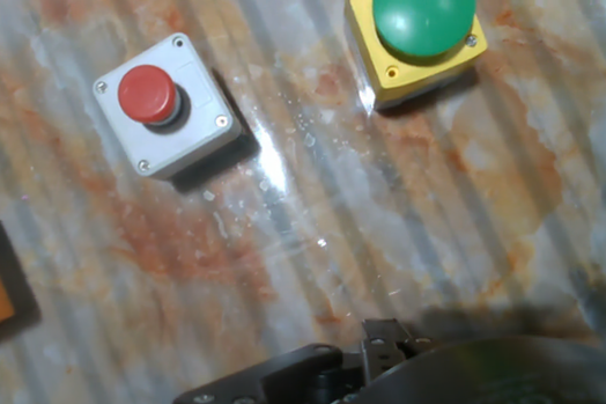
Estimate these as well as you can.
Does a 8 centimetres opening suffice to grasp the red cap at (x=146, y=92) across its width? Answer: yes
